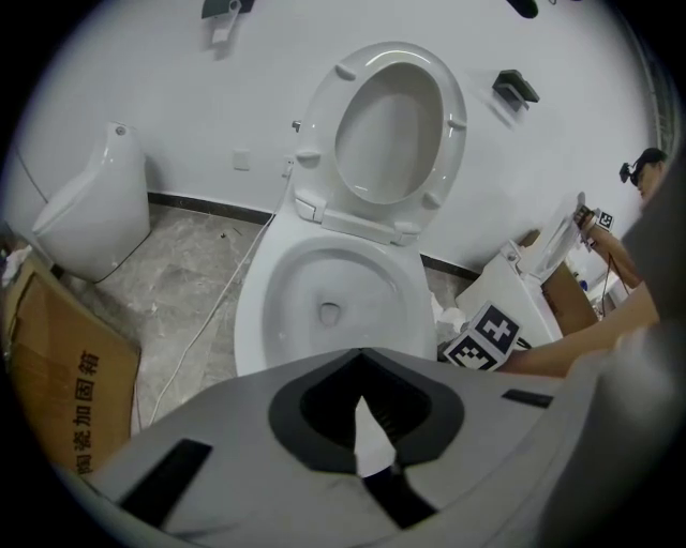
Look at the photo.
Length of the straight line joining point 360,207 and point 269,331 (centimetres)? 29.6 cm
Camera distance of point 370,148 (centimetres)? 31.0 cm
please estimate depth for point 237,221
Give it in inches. 30.9 in
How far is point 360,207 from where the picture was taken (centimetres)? 34.1 cm
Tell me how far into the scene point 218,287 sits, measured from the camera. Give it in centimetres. 54.3 cm
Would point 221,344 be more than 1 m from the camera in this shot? no
